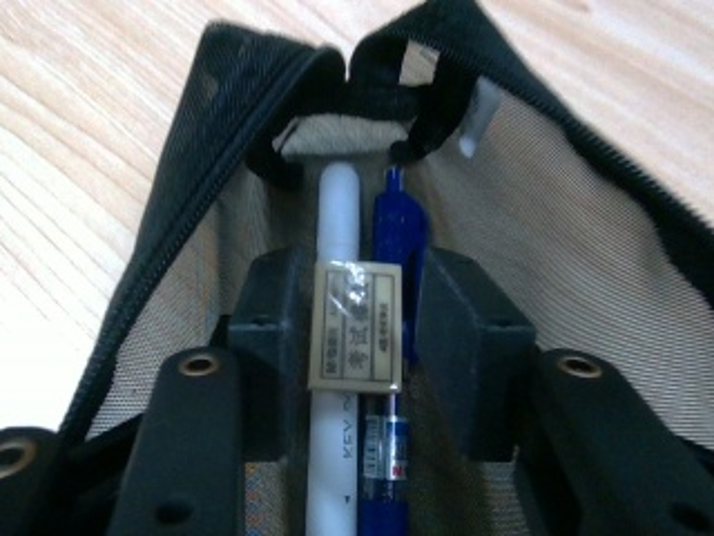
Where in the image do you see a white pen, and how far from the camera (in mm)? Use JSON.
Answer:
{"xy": [338, 235], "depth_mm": 124}

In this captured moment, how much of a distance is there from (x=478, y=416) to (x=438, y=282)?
2.6 centimetres

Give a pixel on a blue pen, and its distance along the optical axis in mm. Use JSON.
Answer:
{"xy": [398, 240], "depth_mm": 129}

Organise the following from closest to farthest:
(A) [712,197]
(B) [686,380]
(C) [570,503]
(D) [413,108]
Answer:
(C) [570,503] < (D) [413,108] < (B) [686,380] < (A) [712,197]

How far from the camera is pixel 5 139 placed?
0.16 m

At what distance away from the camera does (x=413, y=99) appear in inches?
4.70

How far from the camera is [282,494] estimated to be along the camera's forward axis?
0.12m

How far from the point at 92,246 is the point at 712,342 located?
190mm

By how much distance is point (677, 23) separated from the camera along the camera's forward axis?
0.19 m

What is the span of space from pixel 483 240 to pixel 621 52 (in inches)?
3.66

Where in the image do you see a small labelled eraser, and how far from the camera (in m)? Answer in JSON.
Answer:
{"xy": [355, 327], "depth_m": 0.099}

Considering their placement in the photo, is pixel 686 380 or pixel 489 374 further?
pixel 686 380

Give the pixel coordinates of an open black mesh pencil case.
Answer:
(610, 246)

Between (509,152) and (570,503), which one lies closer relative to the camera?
(570,503)

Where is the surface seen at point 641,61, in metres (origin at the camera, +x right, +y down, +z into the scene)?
(0.101, -0.074, 0.183)

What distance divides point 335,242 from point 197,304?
0.05m

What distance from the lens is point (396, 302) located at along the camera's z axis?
0.337 feet

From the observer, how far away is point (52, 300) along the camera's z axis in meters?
0.14

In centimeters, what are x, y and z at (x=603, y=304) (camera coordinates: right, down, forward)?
(7.3, 1.1, 15.2)

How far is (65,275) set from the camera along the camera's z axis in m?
0.14

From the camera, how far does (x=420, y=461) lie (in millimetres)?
134
